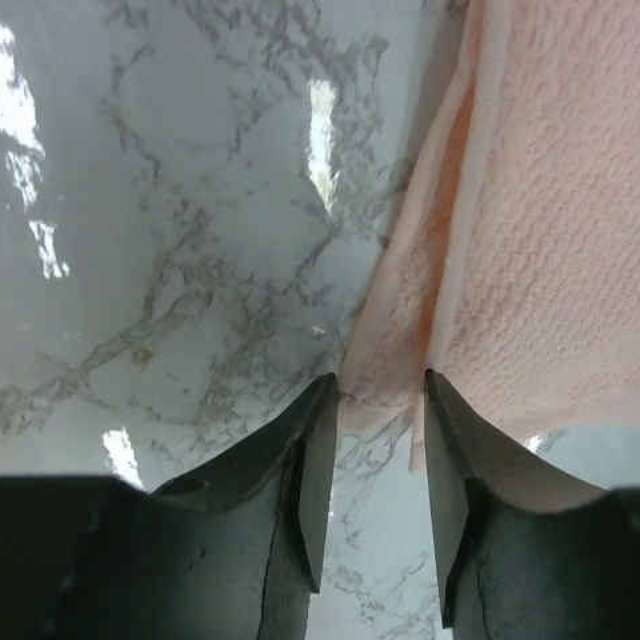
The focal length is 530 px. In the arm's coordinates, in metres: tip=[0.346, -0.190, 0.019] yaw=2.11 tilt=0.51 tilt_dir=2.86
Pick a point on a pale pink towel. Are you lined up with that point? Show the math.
Pale pink towel: pixel (594, 259)
Spot straight below the gripper: (371, 378)
Error right in the image ≈ 0.074 m
Error up in the image ≈ 0.027 m
Image right, in the arm's axes = (cos(yaw), sin(yaw)) = (cos(2.11), sin(2.11)) = (-0.513, 0.858)
Image up, in the arm's axes = (-sin(yaw), cos(yaw)) = (-0.858, -0.513)
Move = error right × image right + error up × image up = 0.074 × (-0.513, 0.858) + 0.027 × (-0.858, -0.513) = (-0.061, 0.050) m
Target = tip + move = (0.346, -0.190) + (-0.061, 0.050) = (0.285, -0.140) m
Distance to move = √((-0.061)² + 0.050²) = 0.079 m
Lined up (within 0.02 m)? 0.079 ≥ 0.02, so no
